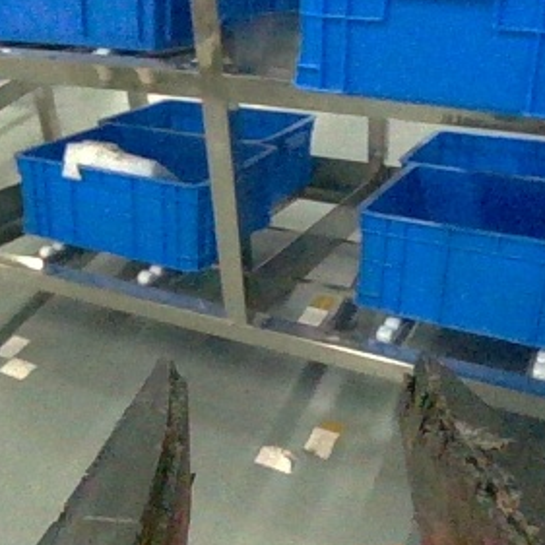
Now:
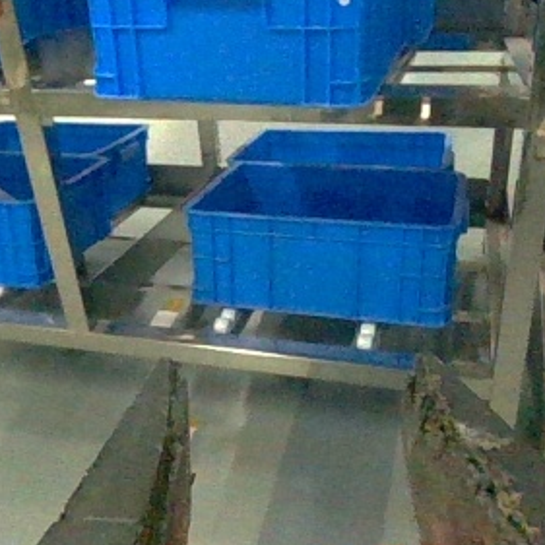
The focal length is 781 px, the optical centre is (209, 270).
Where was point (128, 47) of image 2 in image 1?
[338, 38]
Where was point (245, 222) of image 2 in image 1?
[422, 229]
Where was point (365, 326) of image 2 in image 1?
[542, 355]
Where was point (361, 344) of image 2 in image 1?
[537, 373]
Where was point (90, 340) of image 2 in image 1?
[243, 331]
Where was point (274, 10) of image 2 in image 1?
[508, 9]
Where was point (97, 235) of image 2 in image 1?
[257, 224]
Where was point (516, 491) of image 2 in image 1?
on the gripper
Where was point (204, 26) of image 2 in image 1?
[424, 21]
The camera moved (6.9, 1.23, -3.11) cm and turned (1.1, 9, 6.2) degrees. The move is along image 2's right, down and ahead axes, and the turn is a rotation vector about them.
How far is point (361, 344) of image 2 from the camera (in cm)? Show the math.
In image 1: (537, 373)
Lens distortion: small
Without the rotation = (537, 373) rotated by (-1.1, -9, -6.2) degrees = (411, 355)
Disparity in x = 411 − 361 = 50 px
Pixels from centre = 411 − 209 = 202 px
Depth = (focal length × move right − pixels from centre × move ahead) ÷ disparity = (781 × 6.9 − 202 × (-3.11)) ÷ 50 = (5388.9 − (-628.22)) ÷ 50 = 6017.12 ÷ 50 = 120.3 cm
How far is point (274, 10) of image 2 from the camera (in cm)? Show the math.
In image 1: (508, 9)
Lens distortion: small
Without the rotation = (508, 9) rotated by (-1.1, -9, -6.2) degrees = (346, 14)
Disparity in x = 346 − 274 = 72 px
Pixels from centre = 346 − 209 = 137 px
Depth = (focal length × move right − pixels from centre × move ahead) ÷ disparity = (781 × 6.9 − 137 × (-3.11)) ÷ 72 = (5388.9 − (-426.07)) ÷ 72 = 5814.97 ÷ 72 = 80.8 cm
